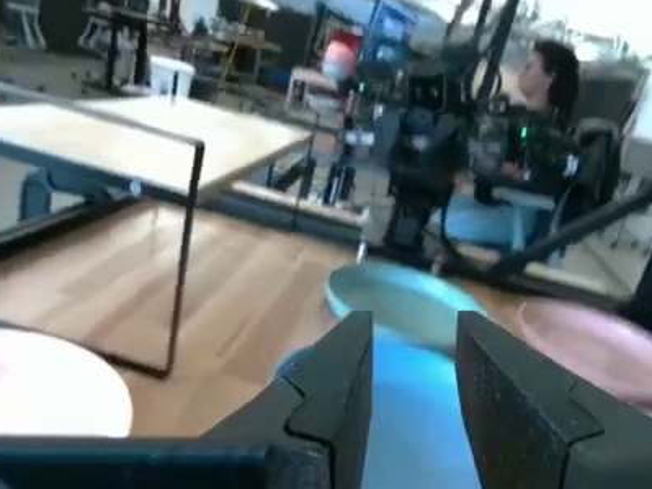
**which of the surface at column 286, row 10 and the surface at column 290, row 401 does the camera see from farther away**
the surface at column 286, row 10

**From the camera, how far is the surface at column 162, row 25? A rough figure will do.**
4.38 m

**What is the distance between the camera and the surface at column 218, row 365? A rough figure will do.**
0.43 m

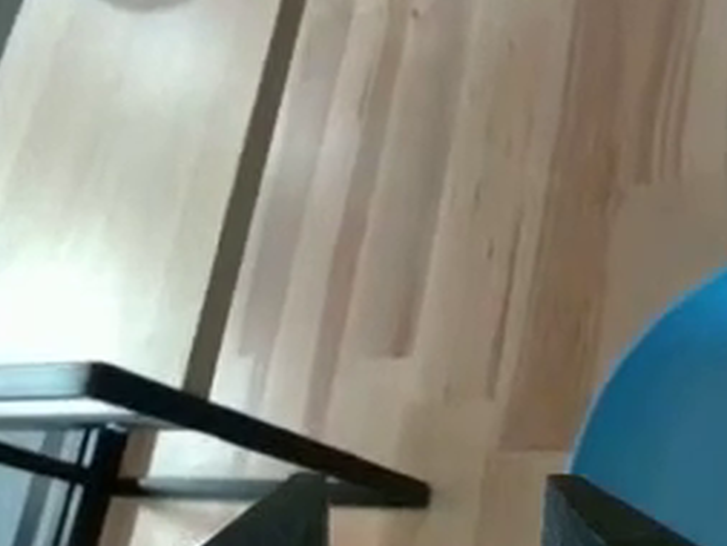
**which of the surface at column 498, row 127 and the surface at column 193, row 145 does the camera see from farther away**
the surface at column 498, row 127

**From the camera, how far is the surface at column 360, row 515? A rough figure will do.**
0.41 m

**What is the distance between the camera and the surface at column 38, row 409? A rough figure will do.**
0.32 m

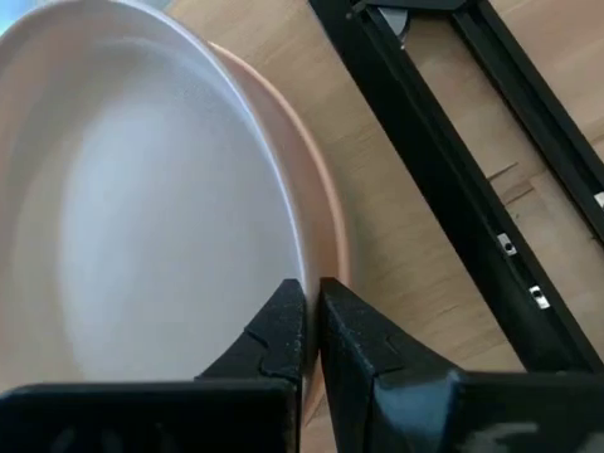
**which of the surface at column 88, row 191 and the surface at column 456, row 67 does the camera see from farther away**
the surface at column 456, row 67

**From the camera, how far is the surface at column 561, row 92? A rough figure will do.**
0.27 m

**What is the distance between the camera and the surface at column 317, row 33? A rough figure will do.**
0.17 m

